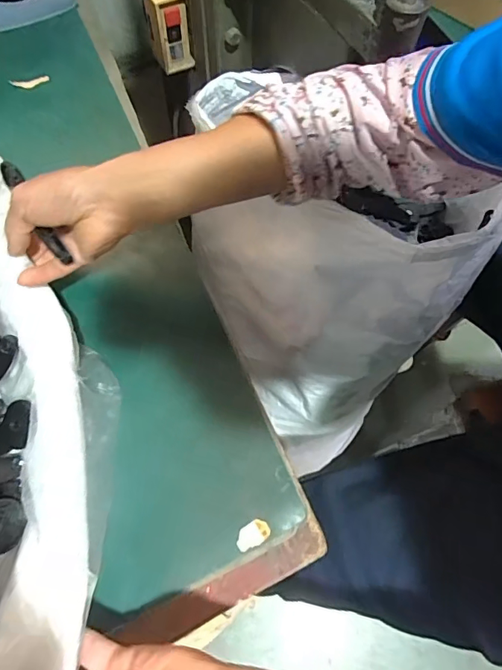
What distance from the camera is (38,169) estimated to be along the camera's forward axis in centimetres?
48.2

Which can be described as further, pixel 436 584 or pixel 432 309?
pixel 432 309

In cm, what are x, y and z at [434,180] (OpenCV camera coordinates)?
(13.0, -11.0, 29.8)

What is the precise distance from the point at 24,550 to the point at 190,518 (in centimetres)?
11.3

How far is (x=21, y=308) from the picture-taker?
1.151 ft

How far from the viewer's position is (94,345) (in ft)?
1.329

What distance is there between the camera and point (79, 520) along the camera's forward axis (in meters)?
0.342

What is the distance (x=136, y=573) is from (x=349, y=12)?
501 mm

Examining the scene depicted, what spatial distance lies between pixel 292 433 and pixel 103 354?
39.2 cm

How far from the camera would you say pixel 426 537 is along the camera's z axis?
0.448 m

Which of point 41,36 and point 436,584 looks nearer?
point 436,584

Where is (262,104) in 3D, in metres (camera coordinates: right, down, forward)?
(0.008, -0.165, 0.295)

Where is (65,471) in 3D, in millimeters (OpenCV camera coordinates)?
(-133, 94, 345)

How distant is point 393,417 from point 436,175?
3.466 ft

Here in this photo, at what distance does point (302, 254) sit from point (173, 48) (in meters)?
0.347

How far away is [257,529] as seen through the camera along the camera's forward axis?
1.215 feet

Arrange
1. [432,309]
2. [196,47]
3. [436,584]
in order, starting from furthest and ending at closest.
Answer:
[196,47]
[432,309]
[436,584]

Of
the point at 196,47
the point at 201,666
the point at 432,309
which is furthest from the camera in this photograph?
the point at 196,47

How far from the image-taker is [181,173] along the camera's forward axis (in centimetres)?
30.6

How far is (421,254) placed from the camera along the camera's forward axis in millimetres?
381

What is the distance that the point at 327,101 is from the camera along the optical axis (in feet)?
0.943

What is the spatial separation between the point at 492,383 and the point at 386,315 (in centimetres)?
21.4

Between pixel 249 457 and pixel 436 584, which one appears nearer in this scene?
pixel 249 457
